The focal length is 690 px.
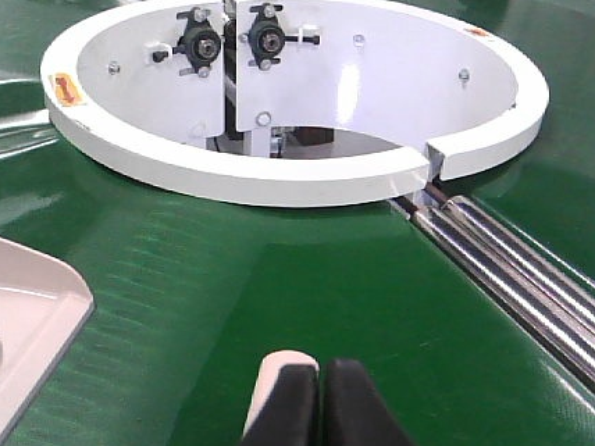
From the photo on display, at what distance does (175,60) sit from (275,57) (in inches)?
6.92

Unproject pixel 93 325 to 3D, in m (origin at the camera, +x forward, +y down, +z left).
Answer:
(0.531, 0.079, 0.155)

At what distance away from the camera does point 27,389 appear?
1.556ft

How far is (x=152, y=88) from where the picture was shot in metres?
1.041

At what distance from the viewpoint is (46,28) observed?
1.026 m

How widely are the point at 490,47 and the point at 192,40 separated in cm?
44.0

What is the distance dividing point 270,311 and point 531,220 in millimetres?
305

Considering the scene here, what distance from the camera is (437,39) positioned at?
107.7 centimetres

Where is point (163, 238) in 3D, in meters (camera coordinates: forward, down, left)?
(0.626, 0.014, 0.121)

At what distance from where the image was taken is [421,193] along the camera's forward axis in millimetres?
721

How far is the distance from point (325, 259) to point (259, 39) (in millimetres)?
603

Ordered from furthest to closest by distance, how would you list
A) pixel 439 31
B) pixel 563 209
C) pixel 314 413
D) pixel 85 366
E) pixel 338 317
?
pixel 439 31, pixel 563 209, pixel 338 317, pixel 85 366, pixel 314 413

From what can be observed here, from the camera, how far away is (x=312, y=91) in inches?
47.12

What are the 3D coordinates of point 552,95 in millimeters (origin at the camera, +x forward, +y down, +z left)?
(970, -181, -360)

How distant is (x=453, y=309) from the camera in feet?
1.878

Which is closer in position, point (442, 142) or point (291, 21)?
point (442, 142)

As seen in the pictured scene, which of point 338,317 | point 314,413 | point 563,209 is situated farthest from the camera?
point 563,209

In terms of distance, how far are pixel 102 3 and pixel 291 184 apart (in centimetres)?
65.7

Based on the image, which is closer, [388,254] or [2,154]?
[388,254]

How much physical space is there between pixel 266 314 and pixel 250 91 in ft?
2.277

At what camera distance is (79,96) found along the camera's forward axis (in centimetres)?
76.3

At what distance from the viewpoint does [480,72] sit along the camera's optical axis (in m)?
1.011

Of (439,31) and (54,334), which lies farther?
(439,31)
